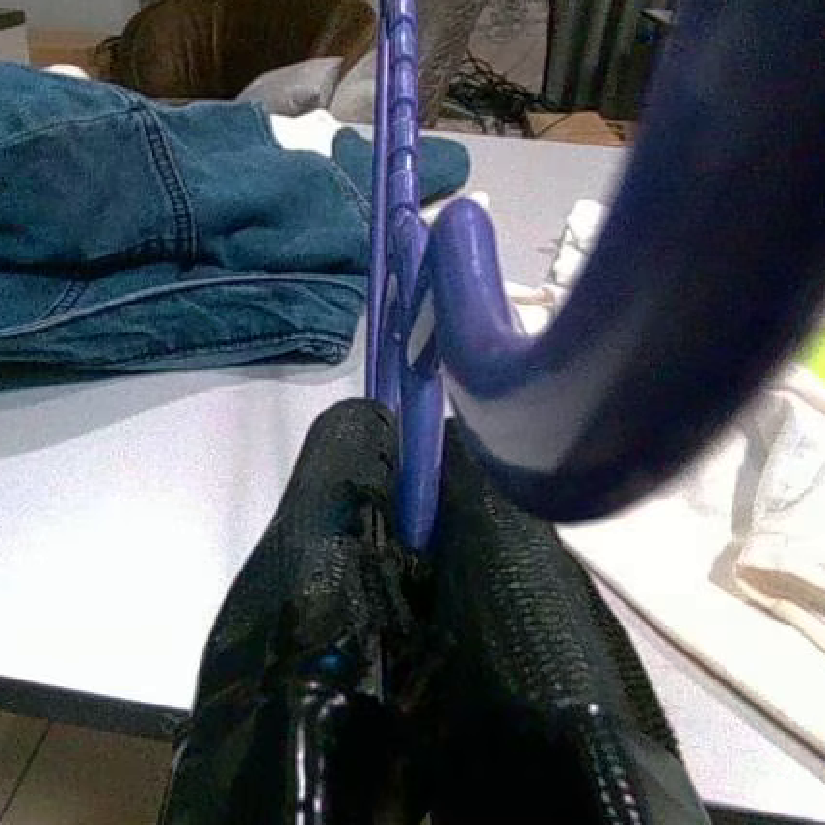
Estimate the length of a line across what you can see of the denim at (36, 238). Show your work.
True span ≈ 12.6 cm
Edge pixels: (32, 359), (43, 74)
Span in pixels = √((43 - 32)² + (359 - 74)²) = 285 px
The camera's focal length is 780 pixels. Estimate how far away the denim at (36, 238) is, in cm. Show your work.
Depth = focal length × true span / span in pixels = 780 × 12.6 / 285 = 34.5 cm
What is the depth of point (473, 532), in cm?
6.8
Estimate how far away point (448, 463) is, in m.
0.077
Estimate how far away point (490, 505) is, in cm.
7.0
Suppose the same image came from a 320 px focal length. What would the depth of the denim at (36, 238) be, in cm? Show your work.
Depth = focal length × true span / span in pixels = 320 × 12.6 / 285 = 14.1 cm
